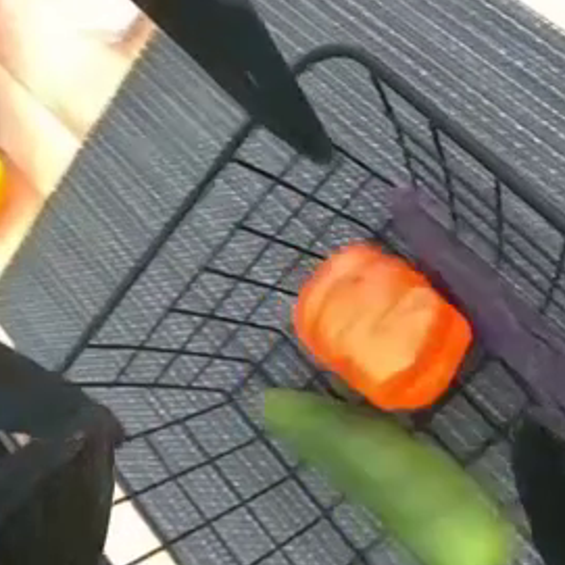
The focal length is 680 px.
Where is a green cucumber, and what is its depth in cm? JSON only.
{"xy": [386, 470], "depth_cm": 27.4}
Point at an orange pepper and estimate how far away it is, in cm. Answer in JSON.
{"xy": [382, 332], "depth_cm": 29.1}
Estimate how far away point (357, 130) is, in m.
0.36
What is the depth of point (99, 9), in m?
0.41
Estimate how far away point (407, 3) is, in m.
0.35
